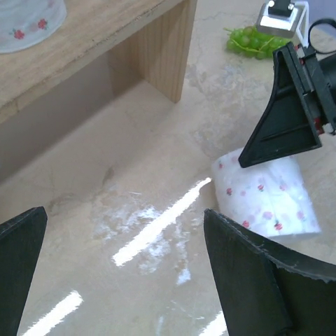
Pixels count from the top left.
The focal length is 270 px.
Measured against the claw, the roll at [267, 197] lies right.
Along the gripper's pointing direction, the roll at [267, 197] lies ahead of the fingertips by 10.5 centimetres.
